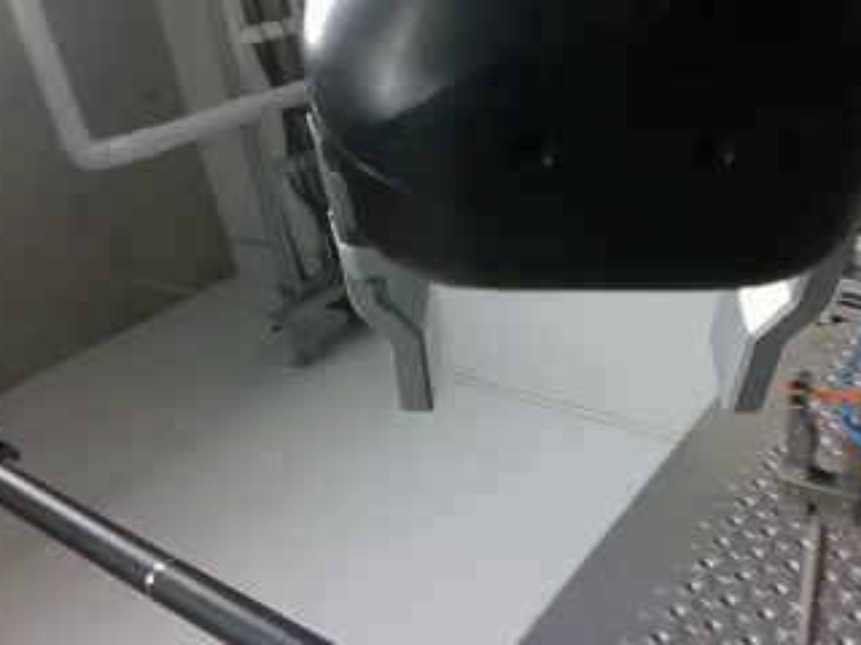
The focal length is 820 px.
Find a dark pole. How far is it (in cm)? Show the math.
Position in the image: (149, 571)
Edges: (120, 578), (141, 541)
Size in the image = sqrt((141 - 120)**2 + (578 - 541)**2) = 43 px
Actual size ~ 2.8 cm
Depth = focal length * actual size / size in the image = 820 * 2.8 / 43 = 53.4 cm
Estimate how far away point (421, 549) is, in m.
1.497
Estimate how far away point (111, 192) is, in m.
2.332
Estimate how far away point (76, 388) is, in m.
2.181
